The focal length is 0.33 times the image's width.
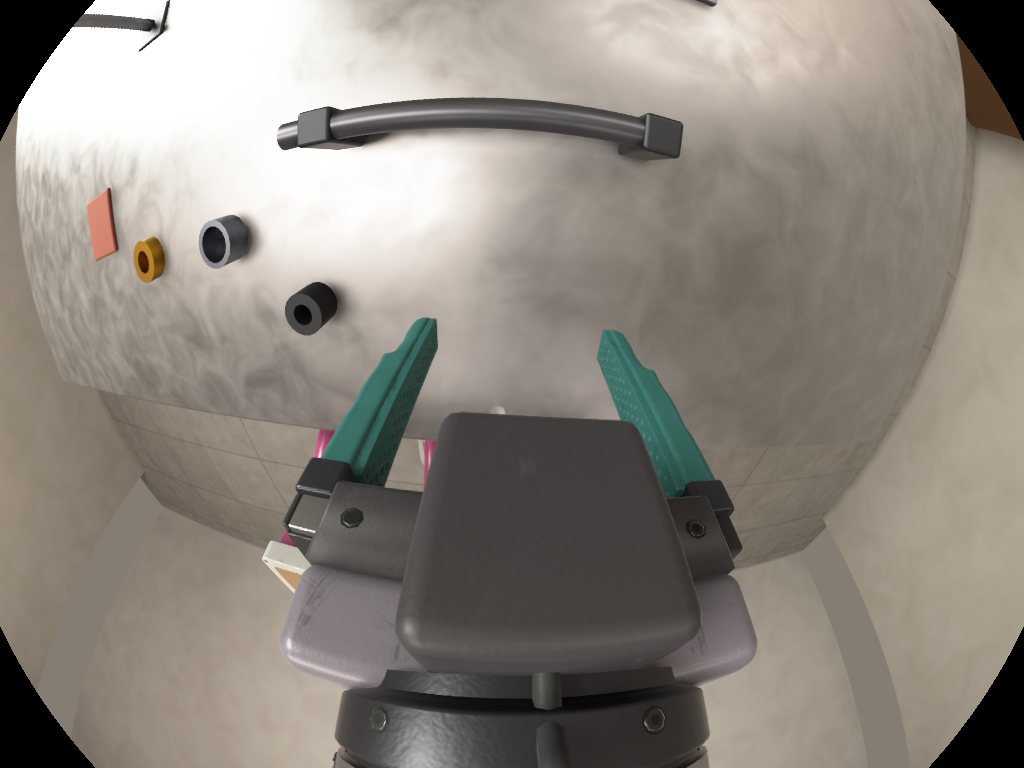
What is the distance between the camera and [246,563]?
2260 mm

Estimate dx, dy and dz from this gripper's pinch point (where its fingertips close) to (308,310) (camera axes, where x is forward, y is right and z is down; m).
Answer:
(0.093, -0.183, -0.042)

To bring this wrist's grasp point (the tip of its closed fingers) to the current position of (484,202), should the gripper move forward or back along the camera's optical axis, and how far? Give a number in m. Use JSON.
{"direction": "forward", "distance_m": 0.057}

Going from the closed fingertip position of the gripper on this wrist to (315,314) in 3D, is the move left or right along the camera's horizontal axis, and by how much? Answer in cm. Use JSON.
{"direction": "left", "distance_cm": 16.2}

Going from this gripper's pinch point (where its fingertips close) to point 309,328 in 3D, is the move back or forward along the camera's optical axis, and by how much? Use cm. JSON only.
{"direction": "forward", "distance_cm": 8.0}

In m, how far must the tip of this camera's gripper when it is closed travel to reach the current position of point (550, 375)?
0.143

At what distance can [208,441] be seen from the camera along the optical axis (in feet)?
5.279

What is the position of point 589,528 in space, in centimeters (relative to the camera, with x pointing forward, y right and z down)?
(3.5, 0.9, 1.6)

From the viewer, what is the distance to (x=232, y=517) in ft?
7.058

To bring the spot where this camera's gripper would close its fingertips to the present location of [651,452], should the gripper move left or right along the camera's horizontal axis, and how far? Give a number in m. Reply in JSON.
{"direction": "right", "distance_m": 0.040}

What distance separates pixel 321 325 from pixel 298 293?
34mm

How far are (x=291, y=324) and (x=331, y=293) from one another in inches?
1.73

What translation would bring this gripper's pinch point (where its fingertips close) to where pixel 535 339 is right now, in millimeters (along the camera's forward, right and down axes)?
(119, 16, -15)

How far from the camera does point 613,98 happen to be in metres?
0.175

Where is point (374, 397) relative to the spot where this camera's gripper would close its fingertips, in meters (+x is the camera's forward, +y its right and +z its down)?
(-0.063, -0.048, 0.027)

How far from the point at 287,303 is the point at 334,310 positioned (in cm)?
4.3

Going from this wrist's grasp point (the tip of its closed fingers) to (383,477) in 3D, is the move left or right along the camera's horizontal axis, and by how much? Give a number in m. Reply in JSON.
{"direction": "left", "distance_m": 0.042}

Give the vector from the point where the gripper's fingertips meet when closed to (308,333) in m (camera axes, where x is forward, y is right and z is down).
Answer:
(0.082, -0.174, -0.020)

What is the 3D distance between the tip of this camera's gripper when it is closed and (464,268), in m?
0.116

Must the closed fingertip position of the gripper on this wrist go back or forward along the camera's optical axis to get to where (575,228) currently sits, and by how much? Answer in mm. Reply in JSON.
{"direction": "forward", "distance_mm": 67}
